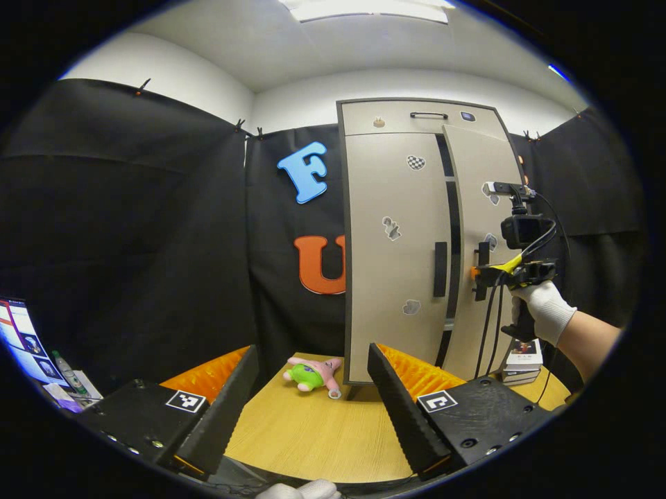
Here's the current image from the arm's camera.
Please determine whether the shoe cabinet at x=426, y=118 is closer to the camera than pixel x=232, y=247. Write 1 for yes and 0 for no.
1
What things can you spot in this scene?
There's a tall cabinet with stickers, big letters on a black curtain, a plush toy, some books, a gloved hand holding a device, and a pair of gripper jaws.
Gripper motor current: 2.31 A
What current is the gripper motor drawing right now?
2.31 A
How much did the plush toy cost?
I can't tell what the plush toy cost from a photo.
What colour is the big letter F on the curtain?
The letter F is light blue.
